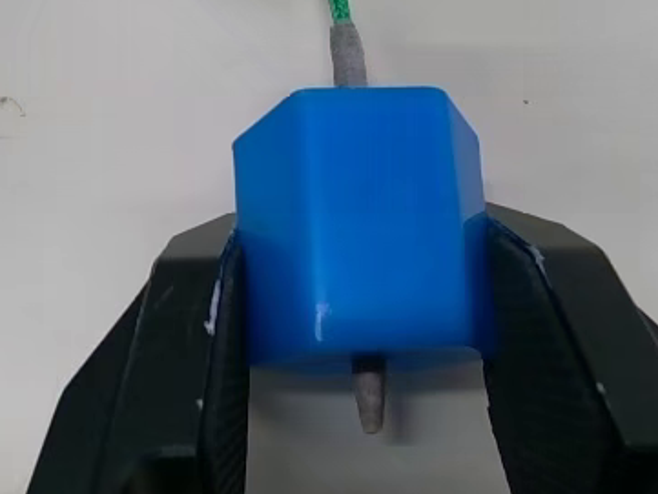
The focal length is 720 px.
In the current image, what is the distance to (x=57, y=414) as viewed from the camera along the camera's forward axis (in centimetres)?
6.4

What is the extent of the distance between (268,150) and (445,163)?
21mm

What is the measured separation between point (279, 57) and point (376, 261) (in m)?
0.047

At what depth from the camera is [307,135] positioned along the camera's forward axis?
79 mm

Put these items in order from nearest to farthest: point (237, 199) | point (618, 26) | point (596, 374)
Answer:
point (596, 374) < point (237, 199) < point (618, 26)

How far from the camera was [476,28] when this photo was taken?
0.113 metres

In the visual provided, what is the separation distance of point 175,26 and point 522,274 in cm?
6.9

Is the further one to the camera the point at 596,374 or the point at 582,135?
the point at 582,135

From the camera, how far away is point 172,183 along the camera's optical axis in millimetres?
105

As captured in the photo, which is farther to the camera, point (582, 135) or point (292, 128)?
point (582, 135)

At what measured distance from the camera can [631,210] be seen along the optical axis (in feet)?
0.345

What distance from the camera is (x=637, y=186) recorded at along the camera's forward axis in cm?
10.6

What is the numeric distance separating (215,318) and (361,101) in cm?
3.0

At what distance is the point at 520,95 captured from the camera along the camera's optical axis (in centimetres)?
11.0

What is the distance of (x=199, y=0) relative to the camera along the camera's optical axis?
0.113 m

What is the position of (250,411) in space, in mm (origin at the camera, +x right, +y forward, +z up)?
(-10, 95, -21)

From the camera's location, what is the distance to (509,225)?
0.282ft

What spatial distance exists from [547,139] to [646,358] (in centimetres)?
4.9

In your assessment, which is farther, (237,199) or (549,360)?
(237,199)

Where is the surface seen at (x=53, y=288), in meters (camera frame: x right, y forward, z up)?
(-0.039, 0.099, -0.006)

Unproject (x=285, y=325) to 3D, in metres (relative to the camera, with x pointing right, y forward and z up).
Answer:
(-0.005, 0.080, -0.008)

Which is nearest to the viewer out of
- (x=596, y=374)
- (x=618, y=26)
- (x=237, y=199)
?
(x=596, y=374)
